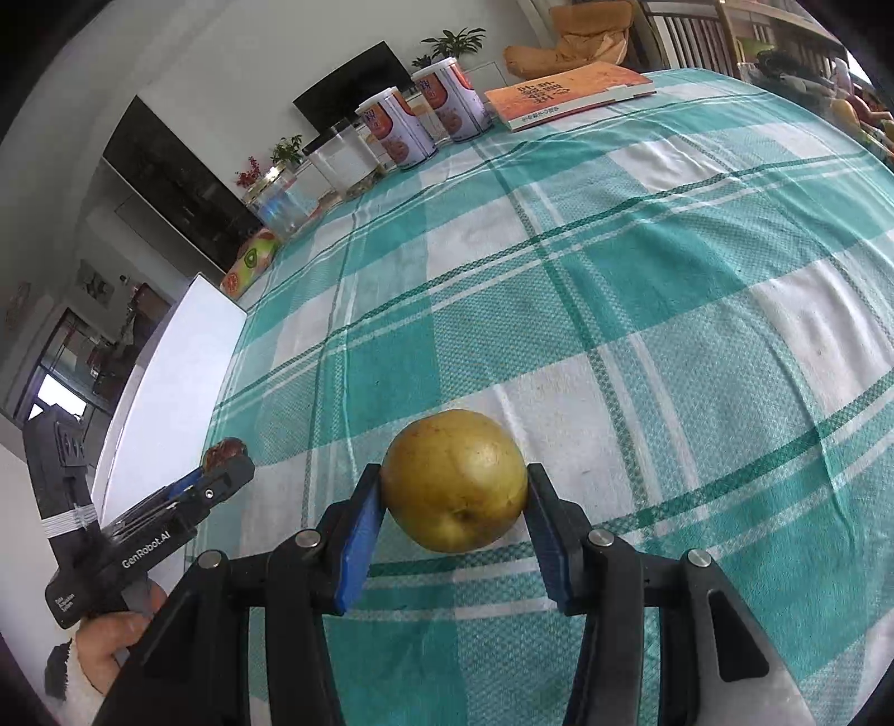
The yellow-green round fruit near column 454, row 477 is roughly 4.5 centimeters across.
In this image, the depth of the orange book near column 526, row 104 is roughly 30.7 centimeters.
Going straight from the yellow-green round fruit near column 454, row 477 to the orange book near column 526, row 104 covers 43.0 centimeters.
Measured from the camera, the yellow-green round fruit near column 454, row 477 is 9.4 centimeters away.
